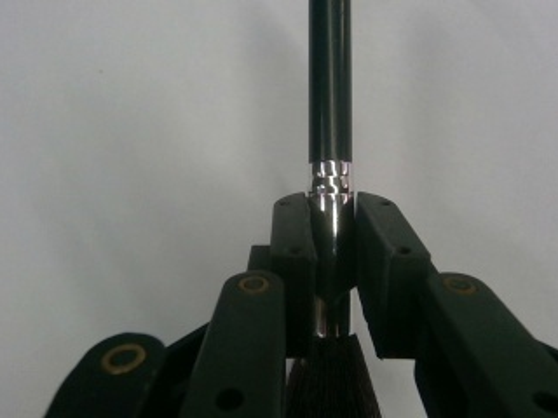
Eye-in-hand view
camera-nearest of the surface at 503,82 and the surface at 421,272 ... The surface at 421,272
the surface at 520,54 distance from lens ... 156 mm
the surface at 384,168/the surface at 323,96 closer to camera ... The surface at 323,96
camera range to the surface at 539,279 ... 143 mm
